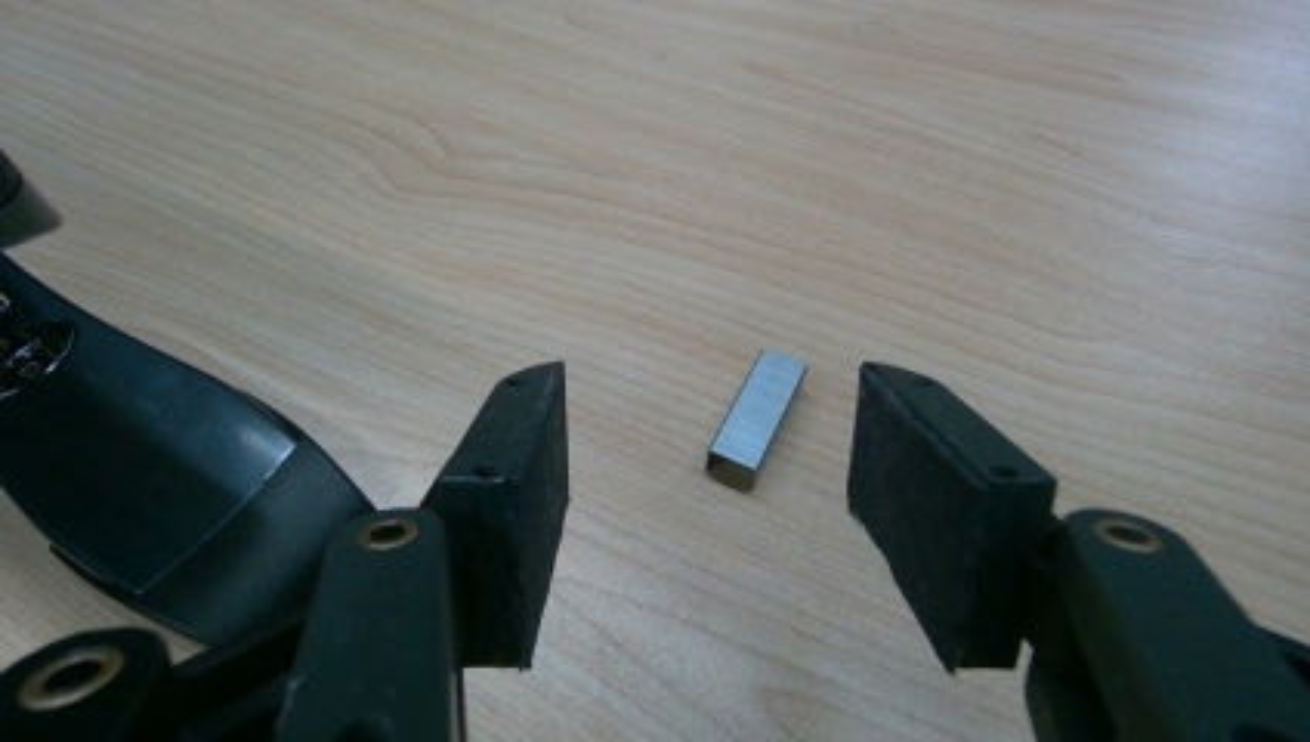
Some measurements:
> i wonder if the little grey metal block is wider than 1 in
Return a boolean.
False
